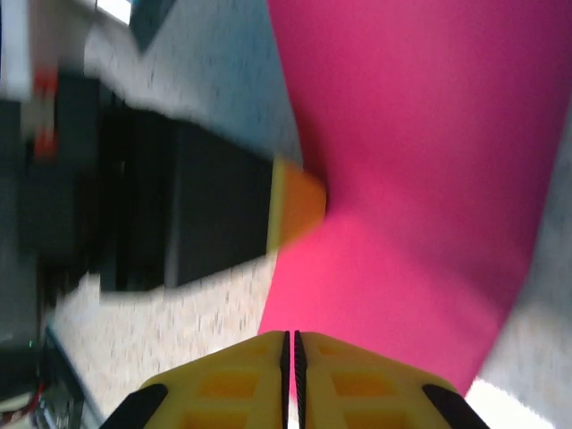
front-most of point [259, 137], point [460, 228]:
Point [460, 228].
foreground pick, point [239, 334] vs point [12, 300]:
Point [12, 300].
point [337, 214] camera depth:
5.8 inches.
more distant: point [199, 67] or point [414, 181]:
Point [199, 67].
